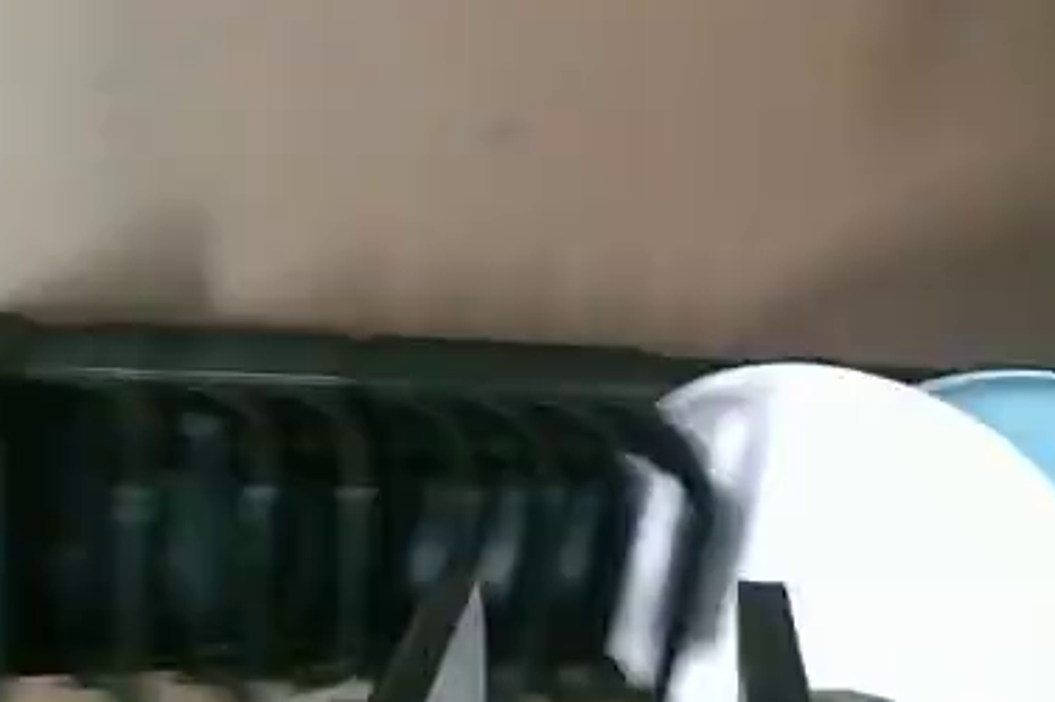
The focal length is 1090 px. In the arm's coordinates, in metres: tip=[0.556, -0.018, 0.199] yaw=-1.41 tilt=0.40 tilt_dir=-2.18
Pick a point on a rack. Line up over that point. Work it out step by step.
Rack: pixel (234, 515)
Where the gripper would land: (460, 193)
Gap right in the image ~ -0.076 m
Gap up in the image ~ -0.081 m
Image right, in the arm's axes = (cos(yaw), sin(yaw)) = (cos(-1.41), sin(-1.41)) = (0.160, -0.987)
Image up, in the arm's axes = (-sin(yaw), cos(yaw)) = (0.987, 0.160)
Move = gap right * image right + gap up * image up = -0.076 * (0.160, -0.987) + (-0.081) * (0.987, 0.160) = (-0.092, 0.062) m
New position = tip + move = (0.556, -0.018) + (-0.092, 0.062) = (0.464, 0.044) m
Distance to move = sqrt((-0.092)**2 + 0.062**2) = 0.111 m
Already lined up (within 0.02 m)? 0.111 >= 0.02, so no
